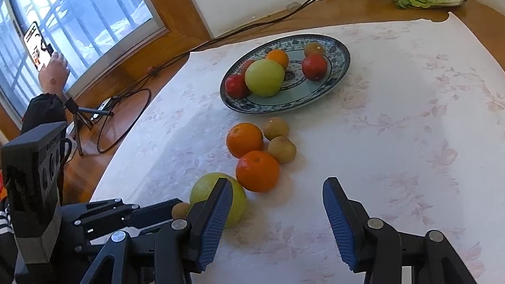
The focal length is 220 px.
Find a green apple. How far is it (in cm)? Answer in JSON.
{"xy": [265, 74], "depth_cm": 23.7}
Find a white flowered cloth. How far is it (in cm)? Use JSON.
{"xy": [427, 134], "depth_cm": 16.3}
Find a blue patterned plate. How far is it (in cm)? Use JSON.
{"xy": [298, 91], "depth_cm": 25.0}
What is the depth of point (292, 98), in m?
0.246
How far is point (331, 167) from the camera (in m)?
0.179
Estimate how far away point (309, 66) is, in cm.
24.2
